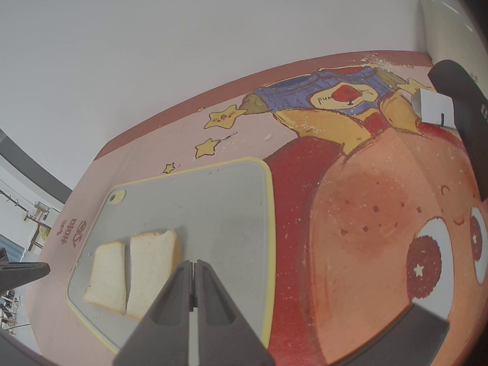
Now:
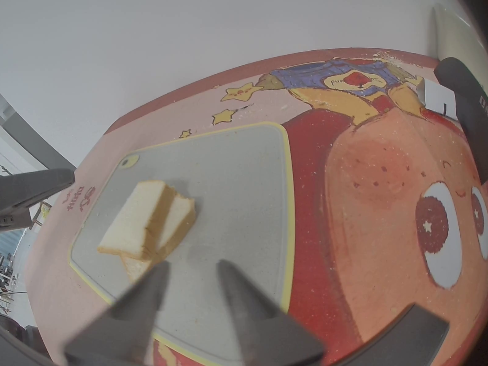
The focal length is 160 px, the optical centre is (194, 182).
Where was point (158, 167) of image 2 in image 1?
[143, 207]
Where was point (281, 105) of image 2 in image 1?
[265, 134]
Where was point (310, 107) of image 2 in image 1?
[296, 135]
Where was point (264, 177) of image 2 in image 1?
[245, 226]
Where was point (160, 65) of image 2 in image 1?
[143, 89]
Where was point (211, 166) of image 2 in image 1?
[193, 210]
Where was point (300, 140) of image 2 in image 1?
[284, 178]
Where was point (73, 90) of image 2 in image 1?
[61, 116]
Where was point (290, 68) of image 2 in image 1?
[275, 85]
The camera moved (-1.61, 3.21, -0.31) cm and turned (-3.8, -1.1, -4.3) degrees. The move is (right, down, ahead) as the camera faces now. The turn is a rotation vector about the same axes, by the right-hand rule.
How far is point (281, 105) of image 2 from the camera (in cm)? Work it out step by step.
Match in image 1: (265, 134)
Lens distortion: too large to triangulate
Depth ≈ 16.5 cm
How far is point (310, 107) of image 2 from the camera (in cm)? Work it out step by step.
Match in image 1: (296, 135)
Lens distortion: too large to triangulate
Depth ≈ 14.1 cm
